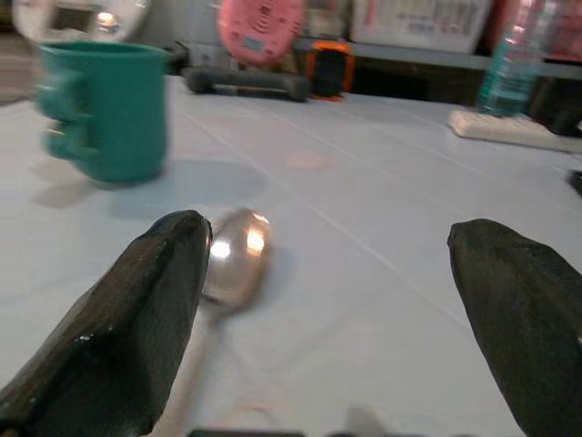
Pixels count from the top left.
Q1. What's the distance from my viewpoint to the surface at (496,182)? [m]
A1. Roughly 0.363 m from the viewpoint.

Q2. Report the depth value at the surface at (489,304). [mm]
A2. About 81 mm.

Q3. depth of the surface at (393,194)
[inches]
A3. Close to 12.3 in.

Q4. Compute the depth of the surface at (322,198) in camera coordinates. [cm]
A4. Roughly 29.1 cm.

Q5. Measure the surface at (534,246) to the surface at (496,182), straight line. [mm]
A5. approx 327 mm

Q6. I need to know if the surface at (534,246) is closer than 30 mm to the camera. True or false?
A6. false

